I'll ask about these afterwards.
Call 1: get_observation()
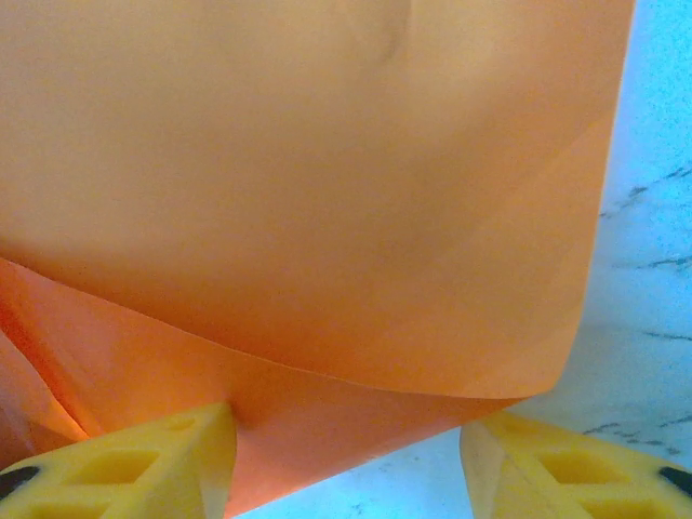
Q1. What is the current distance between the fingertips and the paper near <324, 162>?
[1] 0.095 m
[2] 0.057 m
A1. [2] 0.057 m

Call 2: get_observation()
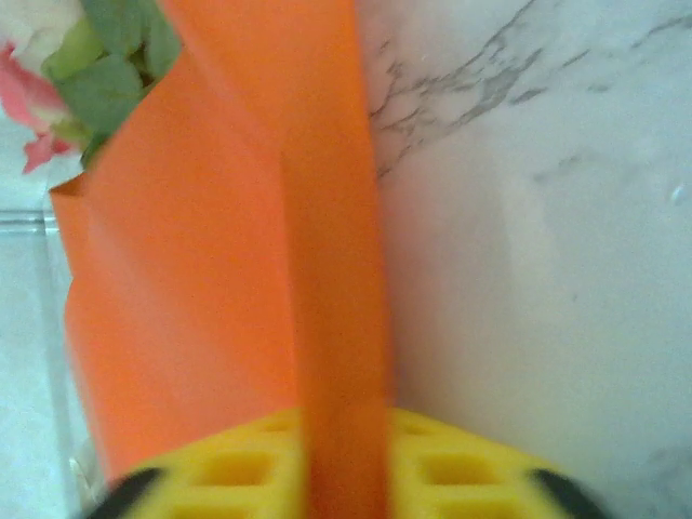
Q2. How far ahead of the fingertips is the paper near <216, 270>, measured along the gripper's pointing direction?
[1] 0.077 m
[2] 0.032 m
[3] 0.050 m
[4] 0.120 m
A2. [3] 0.050 m

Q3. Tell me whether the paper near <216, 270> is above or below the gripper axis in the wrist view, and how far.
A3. 0.014 m up

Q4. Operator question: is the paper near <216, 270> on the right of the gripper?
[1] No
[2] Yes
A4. [1] No

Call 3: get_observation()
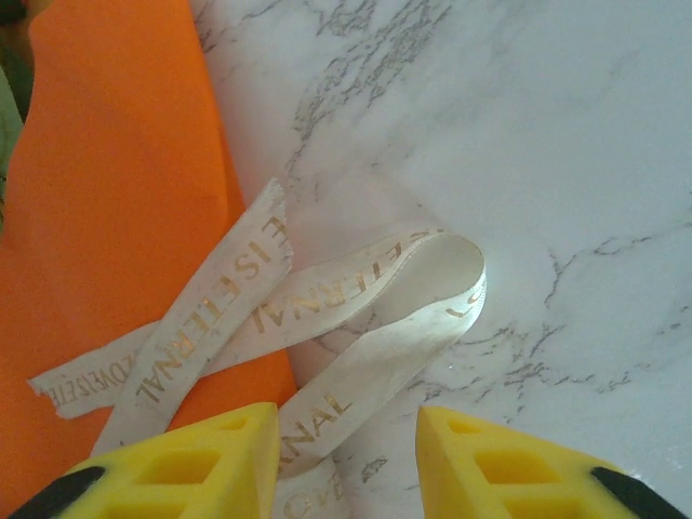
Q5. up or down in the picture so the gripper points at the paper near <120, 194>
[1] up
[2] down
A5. [1] up

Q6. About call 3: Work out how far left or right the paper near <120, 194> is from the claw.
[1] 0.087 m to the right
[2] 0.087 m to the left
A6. [2] 0.087 m to the left

